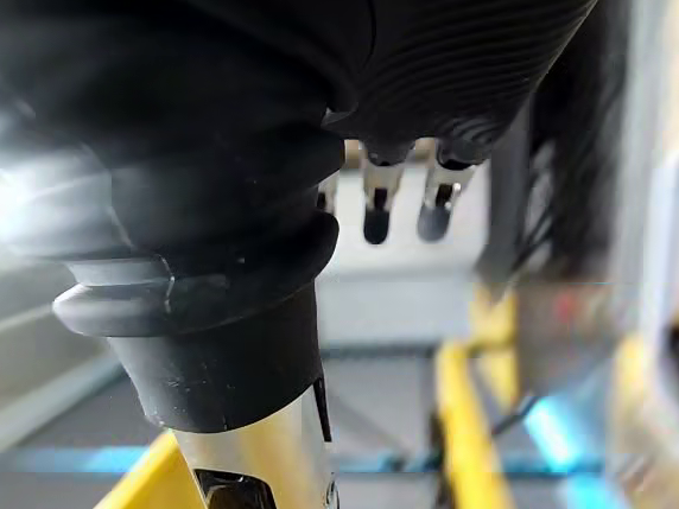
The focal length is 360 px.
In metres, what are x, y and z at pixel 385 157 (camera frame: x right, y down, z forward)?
(0.017, -0.036, 0.138)

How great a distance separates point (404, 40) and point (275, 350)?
0.064 metres

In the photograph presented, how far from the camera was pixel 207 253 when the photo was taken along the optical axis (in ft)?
0.197

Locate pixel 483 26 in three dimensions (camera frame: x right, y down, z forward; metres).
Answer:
(0.025, -0.039, 0.065)

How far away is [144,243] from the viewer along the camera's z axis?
55 mm

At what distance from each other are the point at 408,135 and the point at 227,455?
9.3cm

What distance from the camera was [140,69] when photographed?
0.146 ft

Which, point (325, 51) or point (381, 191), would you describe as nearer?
point (325, 51)

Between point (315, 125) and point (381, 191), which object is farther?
point (381, 191)

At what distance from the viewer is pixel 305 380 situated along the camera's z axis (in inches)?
3.36

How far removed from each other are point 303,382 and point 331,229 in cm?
3.8

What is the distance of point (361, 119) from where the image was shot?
0.090m

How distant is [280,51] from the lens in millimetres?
53

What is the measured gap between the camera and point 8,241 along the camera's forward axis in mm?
62

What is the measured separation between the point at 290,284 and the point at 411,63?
48 millimetres

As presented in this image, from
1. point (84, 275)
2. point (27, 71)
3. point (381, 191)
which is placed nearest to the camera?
point (27, 71)

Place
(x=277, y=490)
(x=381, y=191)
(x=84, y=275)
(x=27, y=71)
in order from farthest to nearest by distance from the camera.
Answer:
(x=381, y=191) > (x=277, y=490) > (x=84, y=275) > (x=27, y=71)

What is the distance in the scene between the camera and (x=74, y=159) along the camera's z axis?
0.053 m

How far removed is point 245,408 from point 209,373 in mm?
13

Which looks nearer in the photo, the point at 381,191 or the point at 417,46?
the point at 417,46

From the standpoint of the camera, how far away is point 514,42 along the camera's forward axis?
0.070 m

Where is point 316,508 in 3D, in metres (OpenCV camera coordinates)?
(-0.007, 0.072, 0.098)

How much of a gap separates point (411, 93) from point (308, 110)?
3.0cm
